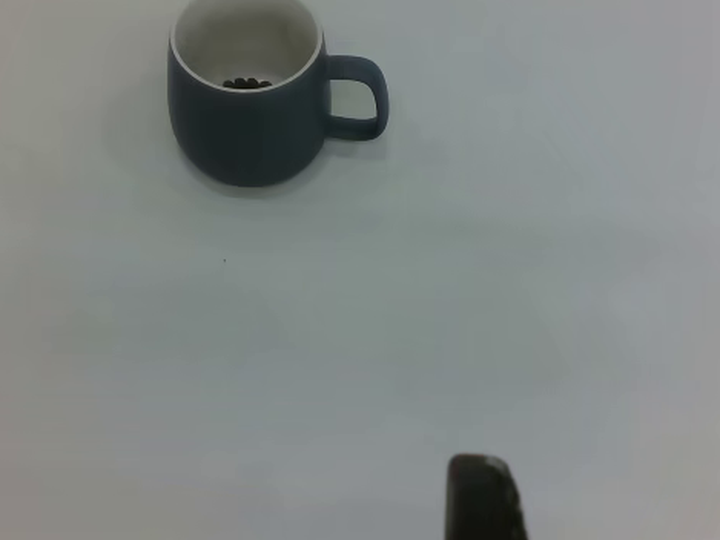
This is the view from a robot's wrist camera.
[request] What's the z-distance of the spot at 602,398 from the camera? Report lengths in cm. Number only.
[reply] 50.9
[request] What's the z-distance of the cup at 249,105 from the camera? Report lengths in cm. Number only.
[reply] 49.6
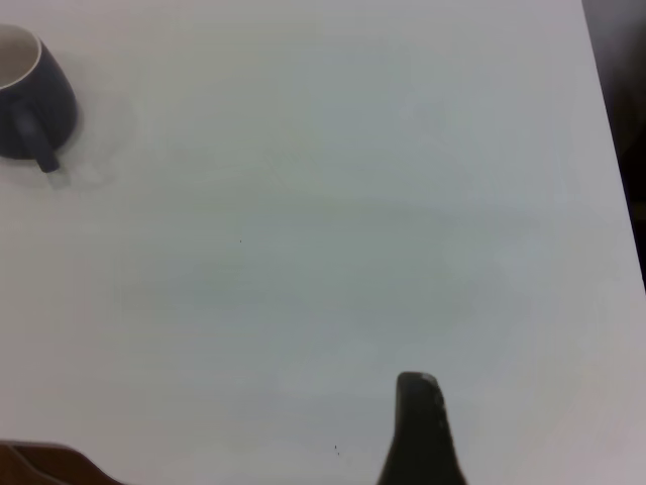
[request] What's the z-distance of the grey cup at 32,96 from the camera? Report lengths in cm. Number only.
[reply] 51.3
[request] What's the z-distance of the spot at 612,173 from the camera? Report lengths in cm. Number only.
[reply] 57.6
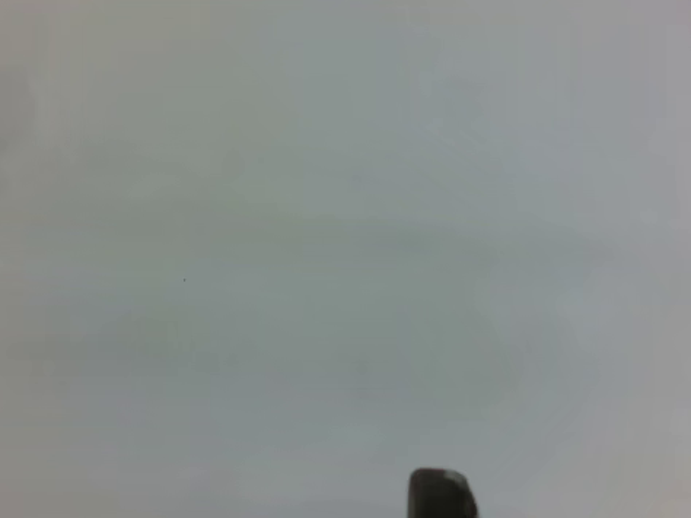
[request] What's the z-distance of the spot at 573,362 from the camera? Report lengths in cm. Number only.
[reply] 52.0
[request] What's the z-distance of the spot at 411,374 from the camera? Report lengths in cm. Number only.
[reply] 51.0
